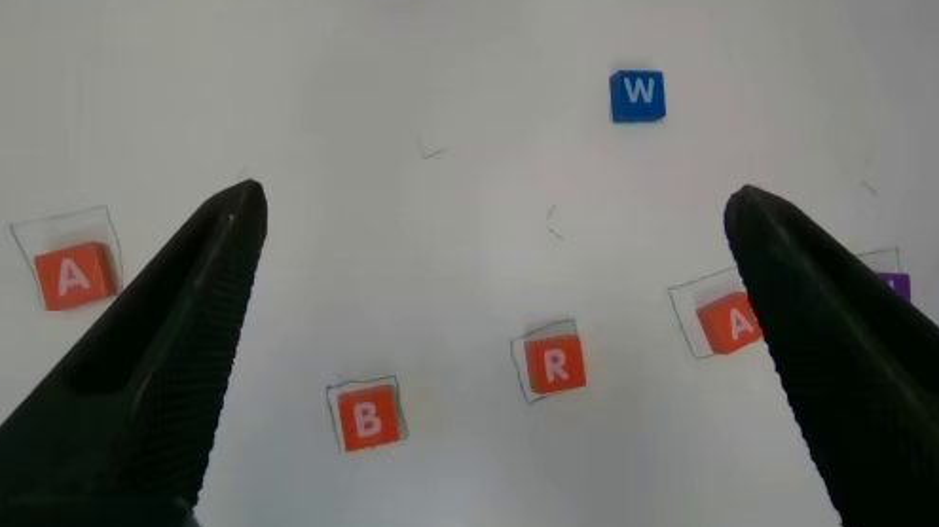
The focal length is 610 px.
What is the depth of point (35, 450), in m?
0.068
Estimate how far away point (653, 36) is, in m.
0.399
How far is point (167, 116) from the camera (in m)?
0.343
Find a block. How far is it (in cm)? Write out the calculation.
Location: (73, 268)
Endpoints: (68, 249), (83, 304)
Span in the image = √((83 - 68)² + (304 - 249)²) = 57 px
Real span ≈ 2.9 cm
Distance = focal length × real span / span in the image = 610 × 2.9 / 57 = 31.0 cm
